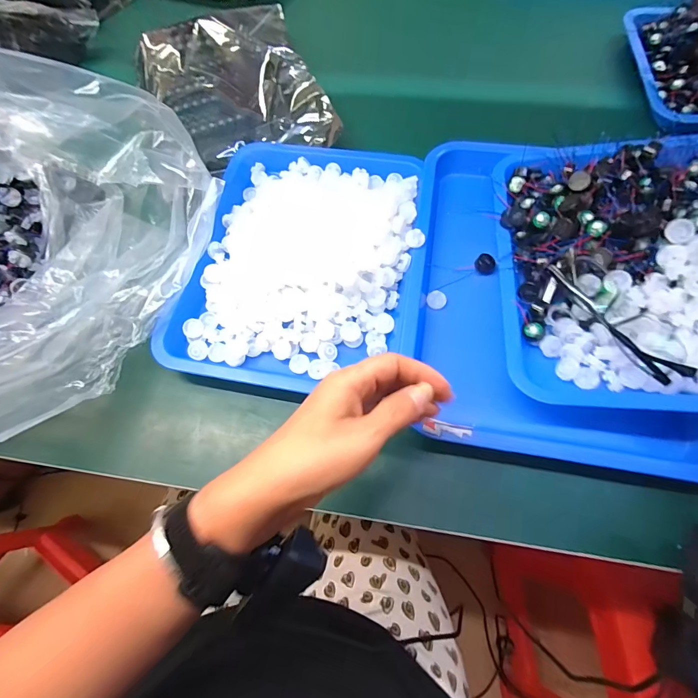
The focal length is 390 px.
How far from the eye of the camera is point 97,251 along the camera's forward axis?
1.574 ft

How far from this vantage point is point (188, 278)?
405 millimetres

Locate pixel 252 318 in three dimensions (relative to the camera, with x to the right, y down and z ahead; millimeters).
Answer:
(-103, -32, 415)

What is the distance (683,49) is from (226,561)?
32.43 inches

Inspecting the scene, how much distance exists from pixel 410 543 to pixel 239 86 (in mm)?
700

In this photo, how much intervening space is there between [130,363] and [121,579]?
242 mm

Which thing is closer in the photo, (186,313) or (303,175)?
(186,313)

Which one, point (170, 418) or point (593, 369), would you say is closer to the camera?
point (593, 369)

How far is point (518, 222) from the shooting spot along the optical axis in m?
0.412

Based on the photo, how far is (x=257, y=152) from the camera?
52.3 centimetres

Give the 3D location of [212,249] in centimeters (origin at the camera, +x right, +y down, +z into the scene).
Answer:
(-15.9, -11.6, 45.3)

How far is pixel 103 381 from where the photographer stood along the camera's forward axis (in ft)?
1.219

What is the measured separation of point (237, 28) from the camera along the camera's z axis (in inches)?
24.36

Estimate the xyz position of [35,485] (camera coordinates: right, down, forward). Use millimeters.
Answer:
(-883, 383, 1093)

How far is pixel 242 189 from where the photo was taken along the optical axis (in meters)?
0.506

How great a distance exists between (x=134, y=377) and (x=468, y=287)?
0.377 meters

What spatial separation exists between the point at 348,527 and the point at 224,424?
9.38 inches

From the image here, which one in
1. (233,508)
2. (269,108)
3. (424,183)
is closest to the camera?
(233,508)

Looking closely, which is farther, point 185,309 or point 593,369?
point 185,309

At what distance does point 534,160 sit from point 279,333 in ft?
1.215

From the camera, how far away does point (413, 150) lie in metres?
0.637

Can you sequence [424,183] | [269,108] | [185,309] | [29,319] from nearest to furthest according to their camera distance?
[29,319] → [185,309] → [424,183] → [269,108]

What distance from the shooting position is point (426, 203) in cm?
46.4
